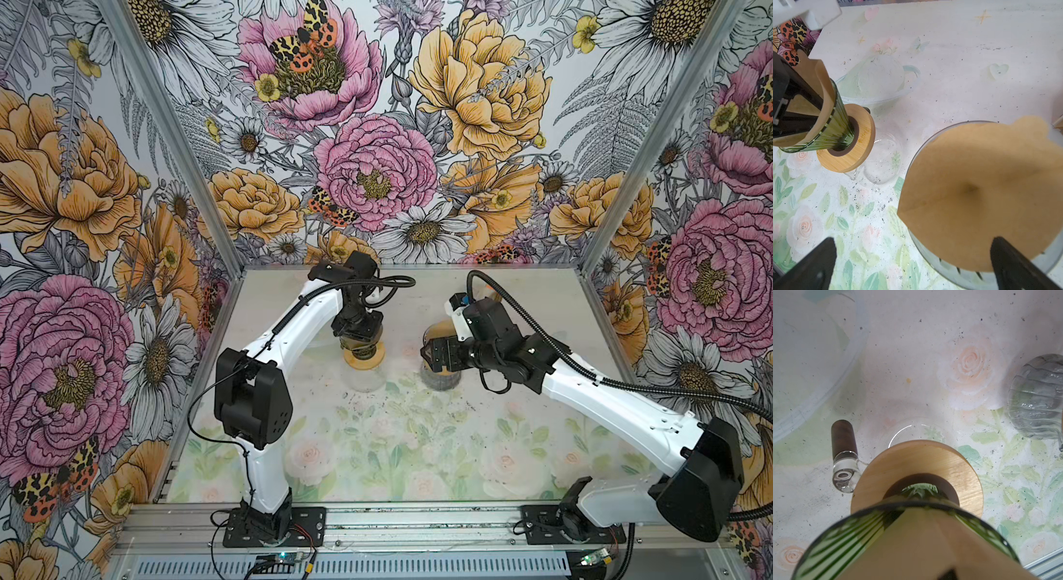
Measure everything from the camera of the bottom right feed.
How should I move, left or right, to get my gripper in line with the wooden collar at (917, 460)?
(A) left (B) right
A
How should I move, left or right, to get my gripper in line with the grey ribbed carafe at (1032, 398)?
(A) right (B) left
A
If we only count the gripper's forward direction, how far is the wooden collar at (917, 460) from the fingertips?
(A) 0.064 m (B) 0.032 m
B
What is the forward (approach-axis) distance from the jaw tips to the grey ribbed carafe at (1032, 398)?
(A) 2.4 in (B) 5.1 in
B
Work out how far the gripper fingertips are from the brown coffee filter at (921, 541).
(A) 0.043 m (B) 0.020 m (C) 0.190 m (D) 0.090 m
A
